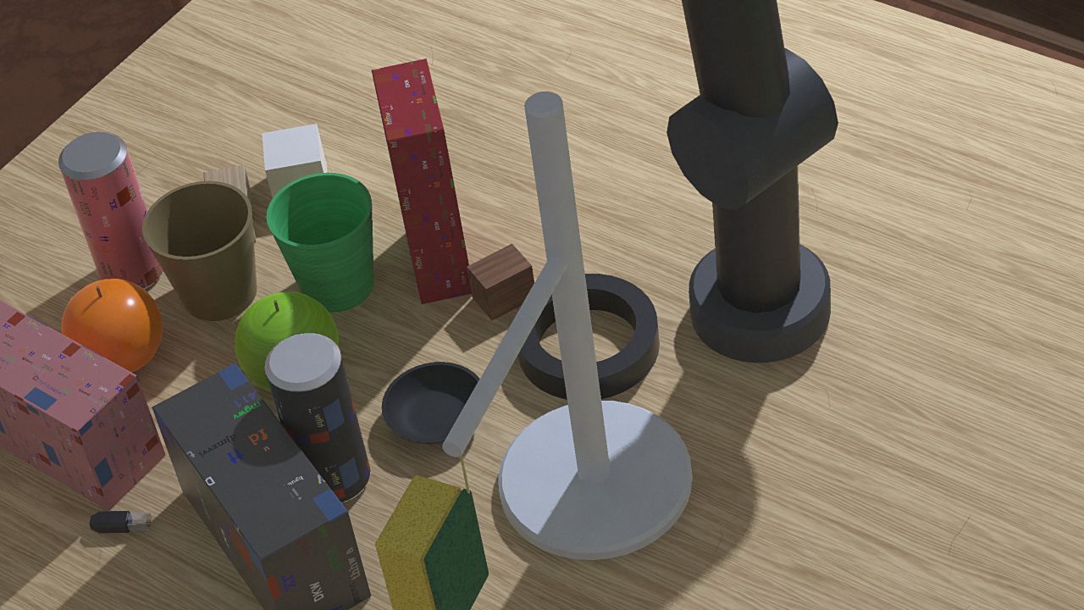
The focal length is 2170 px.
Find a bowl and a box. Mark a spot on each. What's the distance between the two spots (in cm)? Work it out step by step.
Bowl: at (428, 401), depth ~ 162.4 cm
Box: at (423, 180), depth ~ 160.4 cm
Difference in the image plane ~ 16.4 cm
Depth difference = 162.4 - 160.4 = 2.0 cm
Straight-line distance = sqrt(difference in the image plane**2 + depth difference**2) = sqrt(16.4**2 + 2.0**2) = 16.5 cm
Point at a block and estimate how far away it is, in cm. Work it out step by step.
Pixel: (500, 281)
Opposite edges: (472, 296), (531, 267)
Span in pixels = sqrt((531 - 472)**2 + (296 - 267)**2) = 66 px
Real span ~ 5.2 cm
Distance from the camera = focal length * real span / span in pixels = 2170 * 5.2 / 66 = 171.0 cm
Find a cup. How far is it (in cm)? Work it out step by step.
Pixel: (201, 232)
Opposite edges: (194, 182), (203, 319)
Span in pixels = sqrt((203 - 194)**2 + (319 - 182)**2) = 137 px
Real span ~ 10.7 cm
Distance from the camera = focal length * real span / span in pixels = 2170 * 10.7 / 137 = 169.5 cm
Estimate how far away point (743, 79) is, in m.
1.452
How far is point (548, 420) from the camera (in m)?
1.585
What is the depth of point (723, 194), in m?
1.507
